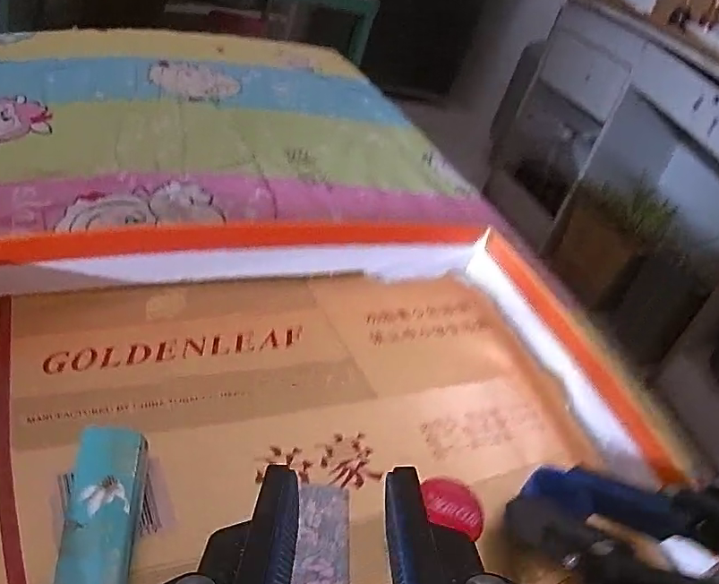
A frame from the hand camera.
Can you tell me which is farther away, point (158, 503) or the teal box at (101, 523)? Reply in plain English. point (158, 503)
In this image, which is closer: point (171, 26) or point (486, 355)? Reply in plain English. That would be point (486, 355).
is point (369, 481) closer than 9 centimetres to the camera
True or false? false
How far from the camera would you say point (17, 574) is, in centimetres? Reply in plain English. Point (17, 574) sits about 12.6 centimetres away.
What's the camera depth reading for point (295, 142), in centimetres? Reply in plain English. Looks like 41.5 centimetres.
